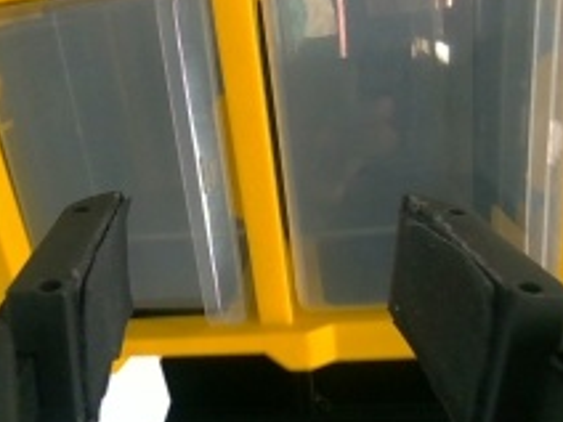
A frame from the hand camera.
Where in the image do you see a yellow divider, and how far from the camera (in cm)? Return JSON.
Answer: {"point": [256, 144], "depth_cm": 18.1}
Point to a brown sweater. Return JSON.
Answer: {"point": null}
